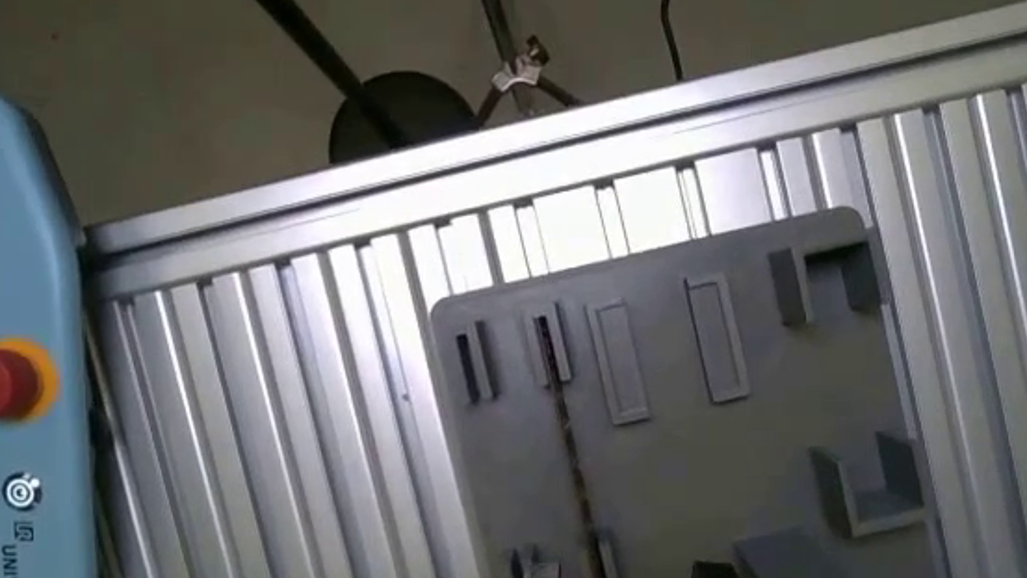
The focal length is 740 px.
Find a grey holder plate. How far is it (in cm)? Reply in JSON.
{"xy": [723, 361], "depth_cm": 33.6}
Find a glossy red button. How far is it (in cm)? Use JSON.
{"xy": [4, 374], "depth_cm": 29.7}
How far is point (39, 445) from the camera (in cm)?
31.7
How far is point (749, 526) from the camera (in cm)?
34.7
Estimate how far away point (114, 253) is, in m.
0.356
